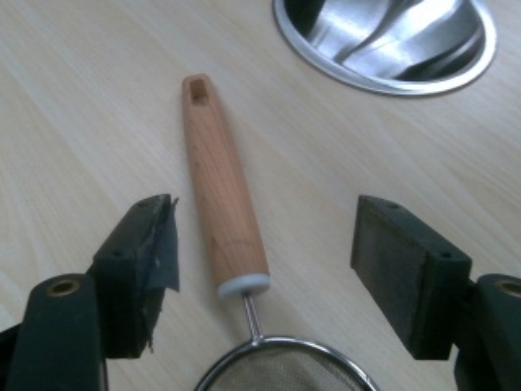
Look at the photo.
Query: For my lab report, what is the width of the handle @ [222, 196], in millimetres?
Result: 22 millimetres
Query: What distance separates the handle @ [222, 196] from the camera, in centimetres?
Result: 15 centimetres
